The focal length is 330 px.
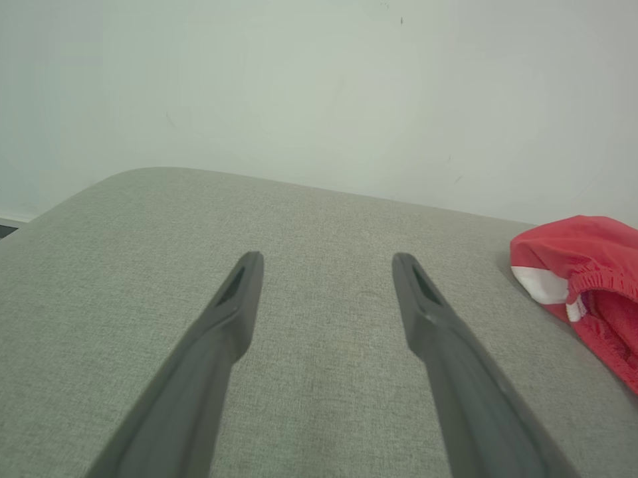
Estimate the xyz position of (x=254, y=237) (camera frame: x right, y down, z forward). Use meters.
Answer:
(-0.067, -0.002, 0.331)

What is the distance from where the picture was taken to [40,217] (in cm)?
34.8

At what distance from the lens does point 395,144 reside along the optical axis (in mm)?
630

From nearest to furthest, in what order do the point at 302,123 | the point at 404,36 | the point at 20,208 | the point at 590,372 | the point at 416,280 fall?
the point at 416,280 → the point at 590,372 → the point at 404,36 → the point at 302,123 → the point at 20,208

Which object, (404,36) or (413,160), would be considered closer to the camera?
(404,36)

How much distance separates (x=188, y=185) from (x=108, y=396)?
307 mm

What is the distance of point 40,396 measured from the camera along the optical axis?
0.581 feet

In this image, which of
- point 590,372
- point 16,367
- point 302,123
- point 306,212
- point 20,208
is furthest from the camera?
point 20,208

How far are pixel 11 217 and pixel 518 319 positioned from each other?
1047 millimetres

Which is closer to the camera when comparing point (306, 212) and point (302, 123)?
point (306, 212)

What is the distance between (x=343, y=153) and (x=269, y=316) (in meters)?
0.467

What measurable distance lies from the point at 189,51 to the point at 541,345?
2.196 feet

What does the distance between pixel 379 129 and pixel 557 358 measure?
48.7 centimetres

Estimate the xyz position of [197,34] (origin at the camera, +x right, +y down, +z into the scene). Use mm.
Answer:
(-211, -358, 559)

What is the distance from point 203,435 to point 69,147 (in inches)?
32.17

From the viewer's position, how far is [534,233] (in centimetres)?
32.5

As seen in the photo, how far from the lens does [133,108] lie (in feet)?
2.037

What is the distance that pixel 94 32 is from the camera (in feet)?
1.839

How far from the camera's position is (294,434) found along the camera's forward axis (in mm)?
180

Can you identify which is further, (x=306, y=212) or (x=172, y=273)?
(x=306, y=212)

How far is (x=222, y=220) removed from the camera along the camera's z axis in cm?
35.4

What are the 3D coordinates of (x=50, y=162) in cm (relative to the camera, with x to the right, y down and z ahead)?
(-58.7, -16.7, 67.9)

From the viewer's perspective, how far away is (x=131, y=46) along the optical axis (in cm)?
56.9
